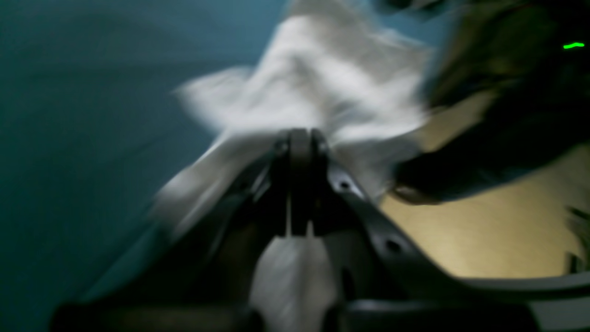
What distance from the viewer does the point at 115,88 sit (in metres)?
0.249

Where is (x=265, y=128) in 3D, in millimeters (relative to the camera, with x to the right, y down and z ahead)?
(-36, -43, 266)

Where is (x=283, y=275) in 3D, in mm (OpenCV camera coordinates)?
(-14, 96, 225)

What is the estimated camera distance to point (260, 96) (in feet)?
0.933

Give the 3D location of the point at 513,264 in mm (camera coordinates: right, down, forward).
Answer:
(1092, 491, 1262)

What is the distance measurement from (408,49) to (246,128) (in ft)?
0.986

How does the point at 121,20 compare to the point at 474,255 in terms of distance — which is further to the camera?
the point at 474,255

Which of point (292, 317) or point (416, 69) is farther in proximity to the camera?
point (416, 69)

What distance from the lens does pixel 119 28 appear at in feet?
0.908

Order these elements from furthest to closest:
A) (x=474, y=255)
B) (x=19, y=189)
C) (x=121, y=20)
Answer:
(x=474, y=255) > (x=121, y=20) > (x=19, y=189)

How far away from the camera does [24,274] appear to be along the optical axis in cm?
17.8

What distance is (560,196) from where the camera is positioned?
157.4 centimetres

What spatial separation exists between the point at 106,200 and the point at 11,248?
0.067m

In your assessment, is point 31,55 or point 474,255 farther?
point 474,255

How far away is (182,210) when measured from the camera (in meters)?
0.221

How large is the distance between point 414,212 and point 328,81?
1.101 meters

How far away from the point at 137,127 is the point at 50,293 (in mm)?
147

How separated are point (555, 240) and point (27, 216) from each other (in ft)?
6.941

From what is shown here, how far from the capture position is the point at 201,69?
0.286m

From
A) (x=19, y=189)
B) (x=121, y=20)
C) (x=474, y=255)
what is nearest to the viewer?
(x=19, y=189)

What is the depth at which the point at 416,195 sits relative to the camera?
121.5 cm

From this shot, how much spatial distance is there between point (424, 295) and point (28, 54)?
371 millimetres

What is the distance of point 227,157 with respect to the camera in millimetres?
243
